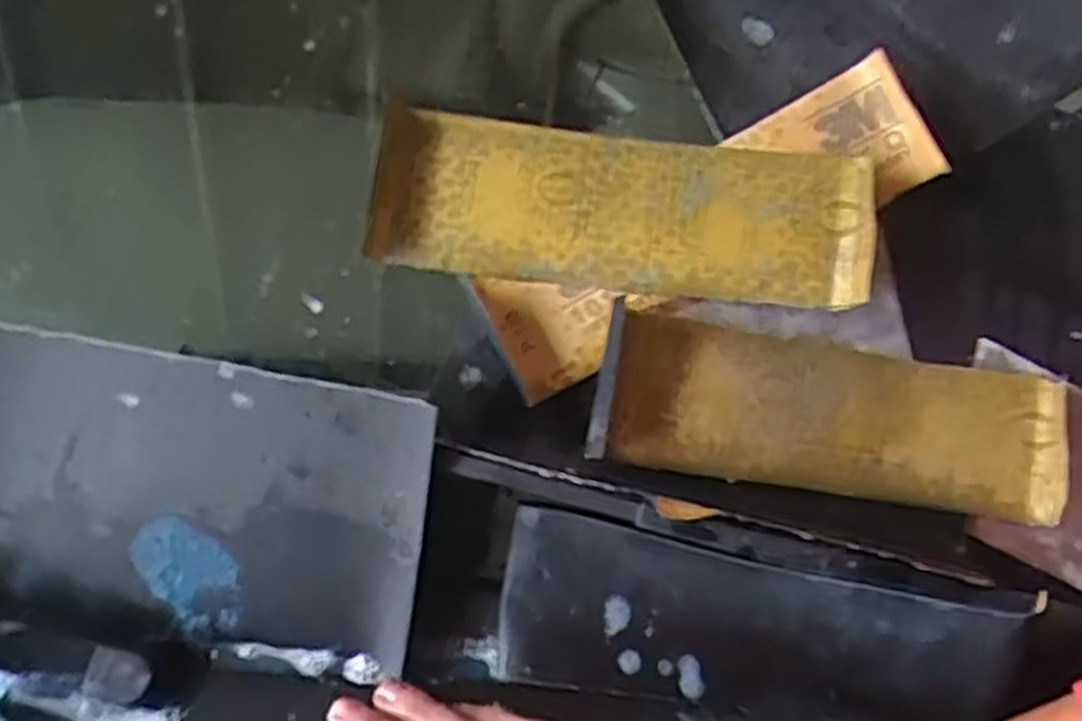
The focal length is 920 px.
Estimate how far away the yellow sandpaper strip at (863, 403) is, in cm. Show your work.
Edges: (611, 384), (1069, 454)
True size ~ 23.4 cm
Size in the image = sqrt((1069 - 611)**2 + (454 - 384)**2) = 463 px
Depth = focal length * true size / size in the image = 920 * 23.4 / 463 = 46.5 cm
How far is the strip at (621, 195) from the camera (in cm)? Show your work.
Edges: (373, 185), (875, 240)
True size ~ 25.9 cm
Size in the image = sqrt((875 - 373)**2 + (240 - 185)**2) = 505 px
Depth = focal length * true size / size in the image = 920 * 25.9 / 505 = 47.2 cm
